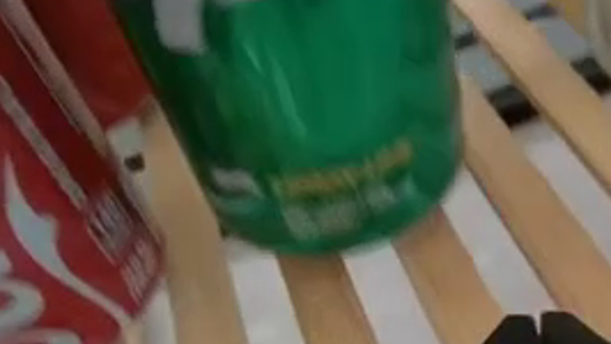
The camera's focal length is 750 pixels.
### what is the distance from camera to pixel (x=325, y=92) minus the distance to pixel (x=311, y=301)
roughly -0.029 meters

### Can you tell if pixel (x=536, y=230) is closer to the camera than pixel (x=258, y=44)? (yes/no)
no

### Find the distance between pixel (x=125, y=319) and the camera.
roughly 0.168 meters

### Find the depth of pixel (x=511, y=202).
roughly 0.178 meters

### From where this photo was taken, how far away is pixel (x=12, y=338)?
roughly 0.153 meters

